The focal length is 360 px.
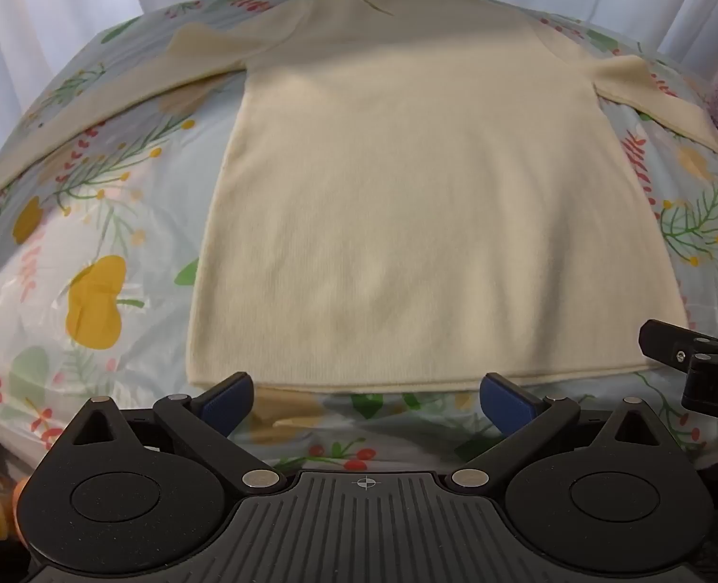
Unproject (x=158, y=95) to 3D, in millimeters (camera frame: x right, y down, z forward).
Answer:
(-229, -221, 313)

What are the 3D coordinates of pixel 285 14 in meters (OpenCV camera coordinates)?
(-0.100, -0.367, 0.361)

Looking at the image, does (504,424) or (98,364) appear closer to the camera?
(504,424)

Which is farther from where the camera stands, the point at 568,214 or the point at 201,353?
the point at 568,214

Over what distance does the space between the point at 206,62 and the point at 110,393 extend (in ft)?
1.173

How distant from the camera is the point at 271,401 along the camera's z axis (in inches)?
7.64

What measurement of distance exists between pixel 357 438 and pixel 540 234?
18.2 centimetres

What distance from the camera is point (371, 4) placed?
14.28 inches

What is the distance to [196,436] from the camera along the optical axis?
0.243ft

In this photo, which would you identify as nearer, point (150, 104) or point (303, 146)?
point (303, 146)

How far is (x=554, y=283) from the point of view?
21.4cm

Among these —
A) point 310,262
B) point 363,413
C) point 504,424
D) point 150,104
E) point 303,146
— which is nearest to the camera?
point 504,424

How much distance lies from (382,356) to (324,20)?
409mm

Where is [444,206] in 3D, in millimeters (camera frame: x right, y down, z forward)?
(60, -60, 241)

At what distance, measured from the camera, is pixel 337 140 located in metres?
0.266

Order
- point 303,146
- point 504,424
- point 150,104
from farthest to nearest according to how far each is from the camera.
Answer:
point 150,104, point 303,146, point 504,424

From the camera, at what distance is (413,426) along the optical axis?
190 mm

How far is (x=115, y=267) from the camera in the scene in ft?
0.768

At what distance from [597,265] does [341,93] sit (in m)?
0.260

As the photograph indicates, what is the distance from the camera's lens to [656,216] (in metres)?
0.249

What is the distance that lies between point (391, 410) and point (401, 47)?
1.176 ft

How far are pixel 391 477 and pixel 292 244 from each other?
0.622ft

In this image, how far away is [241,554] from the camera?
41mm
